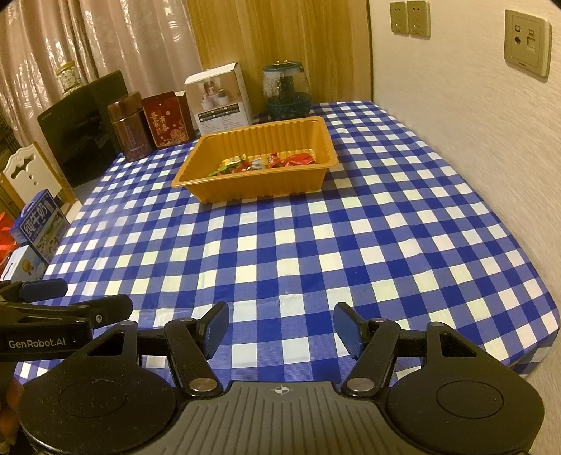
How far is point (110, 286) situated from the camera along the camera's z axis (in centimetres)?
35.2

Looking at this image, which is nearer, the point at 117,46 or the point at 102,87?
the point at 102,87

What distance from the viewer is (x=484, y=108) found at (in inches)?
12.32

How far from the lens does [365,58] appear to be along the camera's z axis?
671 mm

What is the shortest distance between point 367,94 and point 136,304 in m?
0.837

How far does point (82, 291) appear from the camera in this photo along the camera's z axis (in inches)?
13.68

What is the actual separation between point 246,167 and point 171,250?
0.199 meters

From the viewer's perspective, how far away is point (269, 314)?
28.8 cm

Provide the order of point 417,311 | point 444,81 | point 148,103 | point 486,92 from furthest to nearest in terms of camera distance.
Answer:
point 148,103 > point 444,81 > point 486,92 > point 417,311

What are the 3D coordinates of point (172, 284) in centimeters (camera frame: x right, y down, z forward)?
(-14.9, 7.7, 34.2)

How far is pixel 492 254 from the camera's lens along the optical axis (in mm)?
288

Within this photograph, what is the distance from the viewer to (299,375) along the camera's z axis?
0.753 feet

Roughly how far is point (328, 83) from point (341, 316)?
2.584 ft

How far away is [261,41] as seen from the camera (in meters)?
0.621

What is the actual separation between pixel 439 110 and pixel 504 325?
42.9cm

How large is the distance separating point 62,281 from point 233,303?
0.647 feet

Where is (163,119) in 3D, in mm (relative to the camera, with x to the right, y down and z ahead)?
(-320, -303, 646)

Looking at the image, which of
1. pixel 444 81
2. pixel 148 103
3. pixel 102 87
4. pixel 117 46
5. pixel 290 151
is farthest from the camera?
pixel 117 46

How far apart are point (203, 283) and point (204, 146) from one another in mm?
325

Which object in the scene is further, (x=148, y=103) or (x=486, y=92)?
(x=148, y=103)

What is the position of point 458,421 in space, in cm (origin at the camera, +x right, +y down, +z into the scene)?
(3.8, 4.0, 3.5)

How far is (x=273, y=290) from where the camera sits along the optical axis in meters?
0.311
